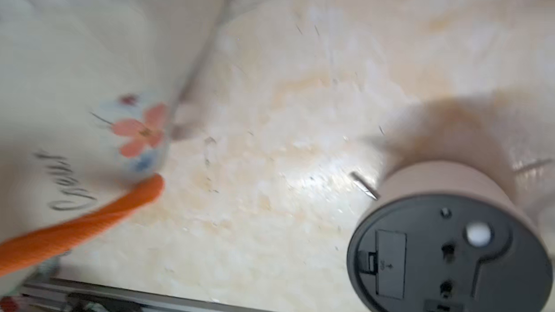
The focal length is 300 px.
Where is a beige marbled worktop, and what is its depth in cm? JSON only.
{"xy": [303, 69], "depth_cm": 22.3}
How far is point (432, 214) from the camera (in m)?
0.165
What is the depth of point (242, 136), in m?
0.266
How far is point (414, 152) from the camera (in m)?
0.219
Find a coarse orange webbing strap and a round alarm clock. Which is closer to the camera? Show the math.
Coarse orange webbing strap: at (23, 246), depth ~ 15.0 cm
Round alarm clock: at (451, 265), depth ~ 17.3 cm
Depths: 15.0 < 17.3
Closer to the camera: coarse orange webbing strap
